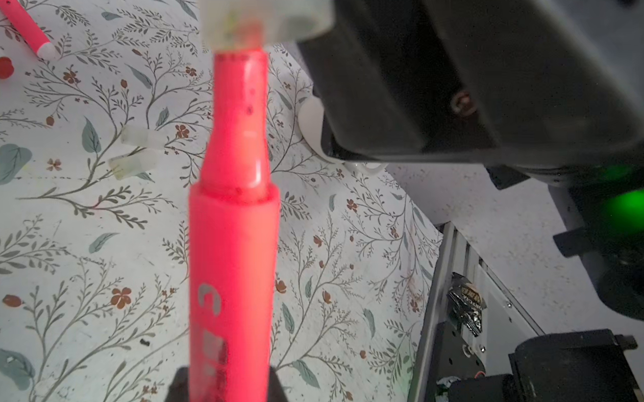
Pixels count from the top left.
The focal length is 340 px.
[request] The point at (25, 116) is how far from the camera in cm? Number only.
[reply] 20.5
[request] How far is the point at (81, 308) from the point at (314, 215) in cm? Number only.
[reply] 25.6
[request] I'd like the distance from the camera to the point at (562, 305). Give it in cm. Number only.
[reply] 65.5
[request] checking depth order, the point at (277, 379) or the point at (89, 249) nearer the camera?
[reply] point at (277, 379)
